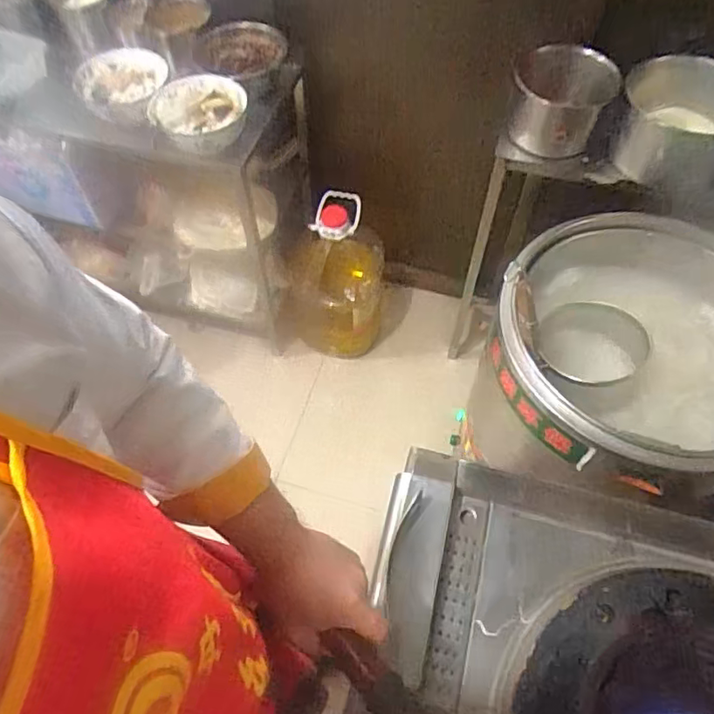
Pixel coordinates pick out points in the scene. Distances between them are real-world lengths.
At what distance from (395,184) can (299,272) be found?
1.686ft

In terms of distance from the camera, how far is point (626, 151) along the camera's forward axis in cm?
106.7

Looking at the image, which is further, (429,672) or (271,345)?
(271,345)

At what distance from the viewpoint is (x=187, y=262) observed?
162.4 cm

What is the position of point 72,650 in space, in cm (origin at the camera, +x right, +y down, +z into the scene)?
(-12.5, 12.9, 24.9)

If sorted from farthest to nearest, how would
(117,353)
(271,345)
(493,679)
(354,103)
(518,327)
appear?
(271,345) > (354,103) > (518,327) > (493,679) > (117,353)

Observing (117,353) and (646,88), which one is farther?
(646,88)

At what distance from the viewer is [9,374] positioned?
254 mm

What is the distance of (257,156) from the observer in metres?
1.445

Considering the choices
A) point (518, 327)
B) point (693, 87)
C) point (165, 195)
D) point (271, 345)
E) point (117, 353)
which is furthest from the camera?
point (271, 345)

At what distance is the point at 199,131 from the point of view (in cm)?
119.4

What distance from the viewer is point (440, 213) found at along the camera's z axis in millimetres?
1878

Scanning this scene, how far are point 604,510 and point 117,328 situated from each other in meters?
0.669

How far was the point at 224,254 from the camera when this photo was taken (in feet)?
5.168

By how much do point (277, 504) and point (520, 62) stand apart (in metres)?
1.158

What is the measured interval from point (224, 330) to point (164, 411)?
1.422m

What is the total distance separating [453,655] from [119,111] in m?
1.313

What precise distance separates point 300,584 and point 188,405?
0.191 metres

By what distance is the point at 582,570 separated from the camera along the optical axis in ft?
2.491

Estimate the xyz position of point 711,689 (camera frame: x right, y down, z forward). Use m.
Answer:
(0.416, 0.389, 0.668)

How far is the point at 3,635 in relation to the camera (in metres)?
0.215

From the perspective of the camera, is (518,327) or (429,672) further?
(518,327)

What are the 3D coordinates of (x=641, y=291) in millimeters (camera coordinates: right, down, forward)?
(536, -124, 1072)
